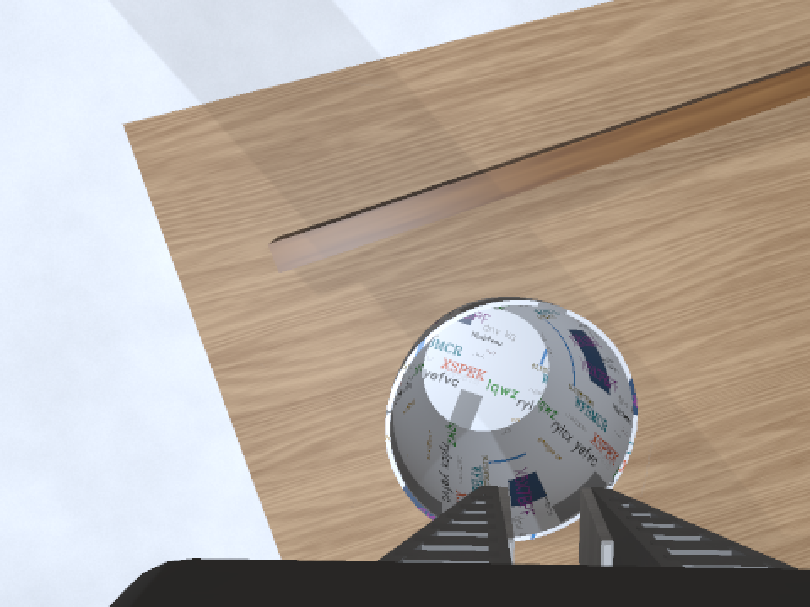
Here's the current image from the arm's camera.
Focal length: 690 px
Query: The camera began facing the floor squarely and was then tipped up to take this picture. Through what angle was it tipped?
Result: About 12°
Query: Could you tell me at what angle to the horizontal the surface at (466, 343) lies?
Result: About 0°
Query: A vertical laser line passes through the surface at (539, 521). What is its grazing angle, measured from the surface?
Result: About 7°
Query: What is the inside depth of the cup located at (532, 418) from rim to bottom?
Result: About 0.062m
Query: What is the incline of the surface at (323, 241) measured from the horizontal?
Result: About 0°
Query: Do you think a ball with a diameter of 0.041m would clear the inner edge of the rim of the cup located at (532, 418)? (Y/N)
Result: Y
